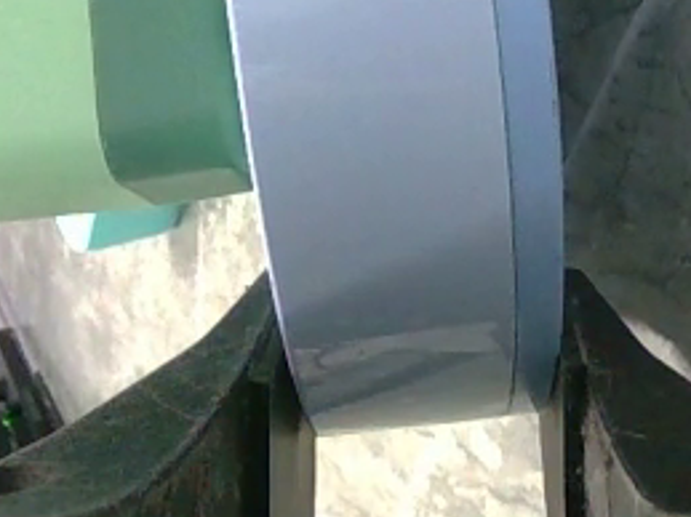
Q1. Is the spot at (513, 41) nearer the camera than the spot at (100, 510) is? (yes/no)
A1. no

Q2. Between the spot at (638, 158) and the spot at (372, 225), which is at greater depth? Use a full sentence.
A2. Between the spot at (638, 158) and the spot at (372, 225), the one lying at greater depth is the spot at (638, 158).

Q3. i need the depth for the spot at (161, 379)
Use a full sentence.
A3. The distance from the camera to the spot at (161, 379) is 11.0 centimetres.

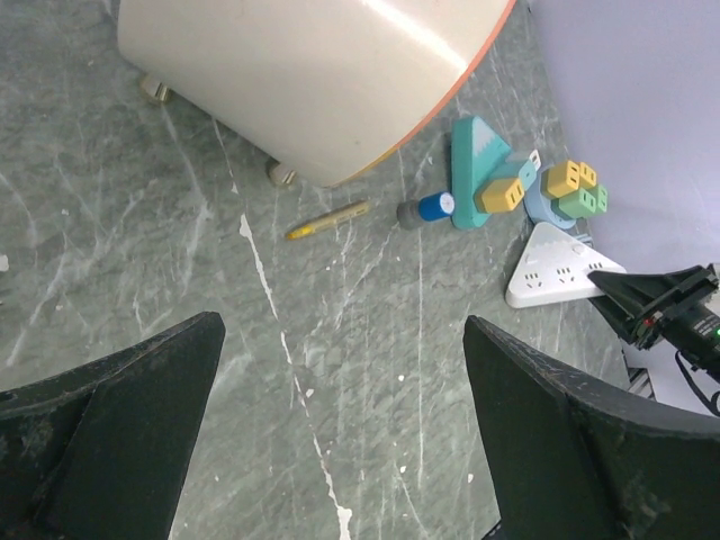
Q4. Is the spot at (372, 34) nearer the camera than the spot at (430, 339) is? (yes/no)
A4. yes

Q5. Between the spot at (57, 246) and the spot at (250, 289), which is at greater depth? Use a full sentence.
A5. Between the spot at (57, 246) and the spot at (250, 289), the one lying at greater depth is the spot at (250, 289).

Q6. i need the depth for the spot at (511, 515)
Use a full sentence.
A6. The distance from the camera to the spot at (511, 515) is 10.3 centimetres.

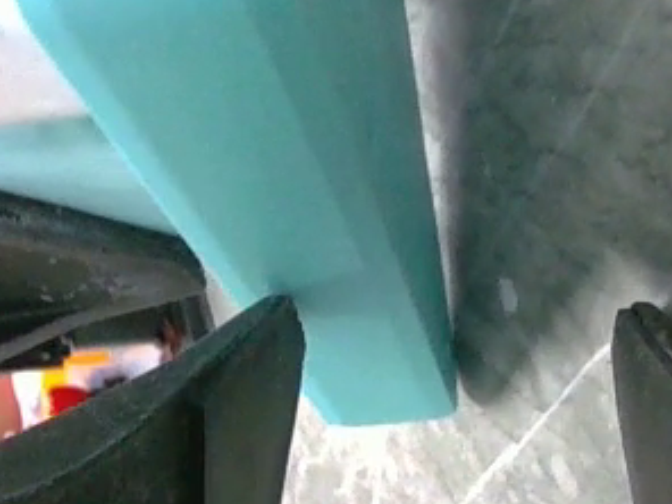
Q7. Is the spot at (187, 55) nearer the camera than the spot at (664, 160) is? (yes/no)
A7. yes

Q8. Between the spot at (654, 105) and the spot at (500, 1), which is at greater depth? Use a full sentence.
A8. Between the spot at (654, 105) and the spot at (500, 1), the one lying at greater depth is the spot at (500, 1).

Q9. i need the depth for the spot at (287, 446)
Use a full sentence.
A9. The distance from the camera to the spot at (287, 446) is 14.5 centimetres.

